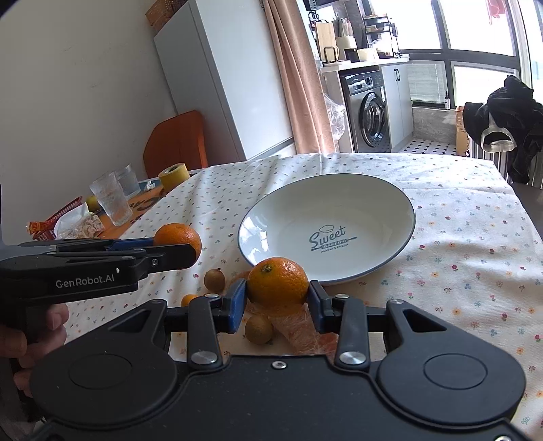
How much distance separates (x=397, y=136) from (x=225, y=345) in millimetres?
2438

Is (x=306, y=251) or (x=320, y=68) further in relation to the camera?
(x=320, y=68)

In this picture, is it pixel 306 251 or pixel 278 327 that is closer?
pixel 278 327

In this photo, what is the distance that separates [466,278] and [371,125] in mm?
1819

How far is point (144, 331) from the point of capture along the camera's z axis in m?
0.07

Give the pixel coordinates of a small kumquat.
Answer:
(188, 299)

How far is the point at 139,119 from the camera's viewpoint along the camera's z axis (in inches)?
47.06

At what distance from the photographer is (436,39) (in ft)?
5.42

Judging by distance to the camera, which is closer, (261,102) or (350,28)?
(261,102)

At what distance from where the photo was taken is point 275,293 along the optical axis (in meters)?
0.13

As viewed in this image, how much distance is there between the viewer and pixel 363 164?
0.47 meters

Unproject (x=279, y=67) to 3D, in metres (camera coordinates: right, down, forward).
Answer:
(0.003, -0.789, 1.103)

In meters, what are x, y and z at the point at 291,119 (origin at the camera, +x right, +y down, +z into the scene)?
(0.066, -0.541, 1.243)

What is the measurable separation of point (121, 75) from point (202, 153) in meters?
0.73

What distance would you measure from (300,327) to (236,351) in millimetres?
66

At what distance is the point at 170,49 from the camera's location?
1014 mm

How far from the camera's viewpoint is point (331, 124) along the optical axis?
141.5 cm

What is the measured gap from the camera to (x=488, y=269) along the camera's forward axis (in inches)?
7.61
